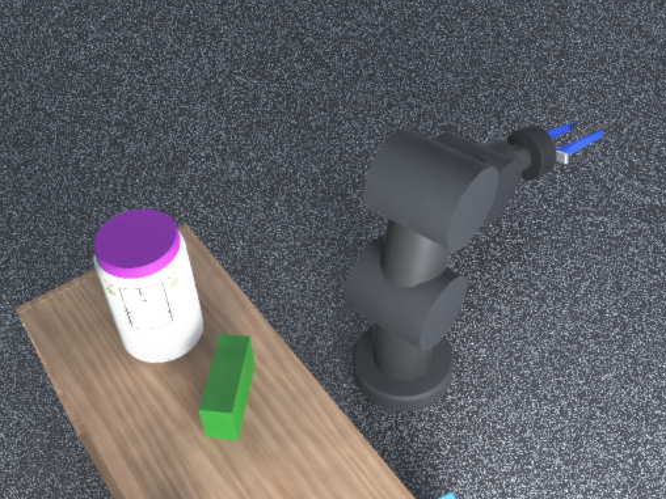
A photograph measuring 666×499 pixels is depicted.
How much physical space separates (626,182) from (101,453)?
3.225 feet

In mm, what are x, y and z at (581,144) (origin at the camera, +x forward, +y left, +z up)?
(1362, -380, 161)

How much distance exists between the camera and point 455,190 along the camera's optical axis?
3.079ft

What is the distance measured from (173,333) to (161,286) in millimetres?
73

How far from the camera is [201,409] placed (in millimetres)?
807

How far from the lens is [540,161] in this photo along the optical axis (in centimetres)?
132.1

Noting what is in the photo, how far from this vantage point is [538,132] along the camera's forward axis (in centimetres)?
132.8

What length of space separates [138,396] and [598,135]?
858 mm

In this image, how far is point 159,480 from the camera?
2.667ft

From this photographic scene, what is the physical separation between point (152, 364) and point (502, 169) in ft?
1.928

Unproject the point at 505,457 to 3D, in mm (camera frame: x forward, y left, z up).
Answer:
(1121, -219, -266)

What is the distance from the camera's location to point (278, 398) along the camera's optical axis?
87.0cm

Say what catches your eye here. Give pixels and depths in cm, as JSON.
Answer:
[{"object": "block", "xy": [227, 387], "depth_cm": 82.3}, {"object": "jar", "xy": [148, 284], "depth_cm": 80.9}]

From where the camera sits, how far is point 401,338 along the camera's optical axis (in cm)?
106.9

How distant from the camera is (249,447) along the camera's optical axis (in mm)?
834
